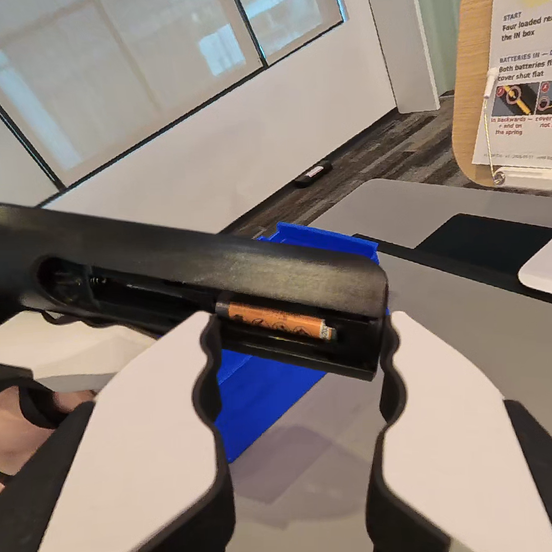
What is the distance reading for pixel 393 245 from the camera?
0.656 meters

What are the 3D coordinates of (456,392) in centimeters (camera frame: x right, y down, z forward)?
(4.1, 2.6, 8.9)

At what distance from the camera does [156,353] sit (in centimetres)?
10.8

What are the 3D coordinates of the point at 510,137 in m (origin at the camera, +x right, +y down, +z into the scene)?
(0.214, -0.122, 0.395)

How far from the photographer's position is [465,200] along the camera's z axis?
0.667 meters

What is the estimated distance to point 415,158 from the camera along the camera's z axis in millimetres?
2788

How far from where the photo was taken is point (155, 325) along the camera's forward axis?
0.160 meters

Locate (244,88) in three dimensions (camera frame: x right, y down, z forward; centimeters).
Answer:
(-18.8, -119.3, 304.6)

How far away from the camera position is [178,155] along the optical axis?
9.595 ft

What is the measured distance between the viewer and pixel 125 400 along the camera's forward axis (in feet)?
0.301

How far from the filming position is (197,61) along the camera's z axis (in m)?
2.946

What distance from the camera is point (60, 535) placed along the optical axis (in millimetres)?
62
